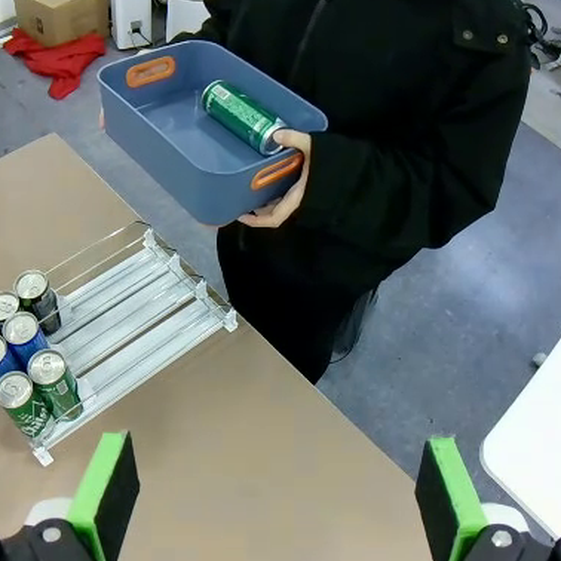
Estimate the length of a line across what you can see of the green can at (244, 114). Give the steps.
Real size ≈ 5.5 cm
Edge pixels: (231, 133), (255, 101)
Size in pixels = √((255 − 231)² + (133 − 101)²) = 40 px
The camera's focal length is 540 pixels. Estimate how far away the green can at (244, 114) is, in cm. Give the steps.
Distance = focal length × real size / size in pixels = 540 × 5.5 / 40 = 74.2 cm
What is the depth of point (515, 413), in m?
0.835
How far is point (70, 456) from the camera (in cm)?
71.9
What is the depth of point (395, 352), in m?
1.910
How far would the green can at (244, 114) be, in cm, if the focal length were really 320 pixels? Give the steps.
Distance = focal length × real size / size in pixels = 320 × 5.5 / 40 = 44.0 cm
